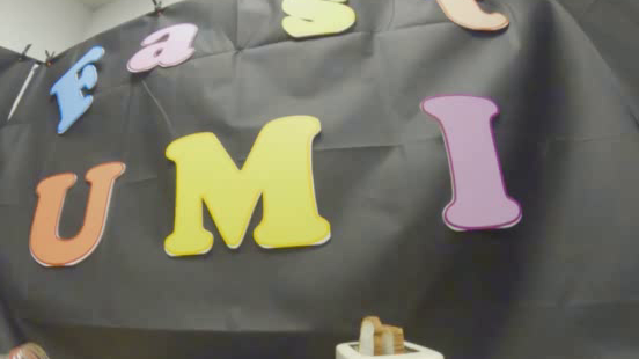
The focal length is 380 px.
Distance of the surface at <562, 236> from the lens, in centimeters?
59.1 cm
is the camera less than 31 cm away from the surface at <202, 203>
no
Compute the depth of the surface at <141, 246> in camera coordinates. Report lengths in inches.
29.6 in
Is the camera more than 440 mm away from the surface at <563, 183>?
yes
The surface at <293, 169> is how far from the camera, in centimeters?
75.7 cm
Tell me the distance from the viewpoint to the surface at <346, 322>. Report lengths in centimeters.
61.8 cm
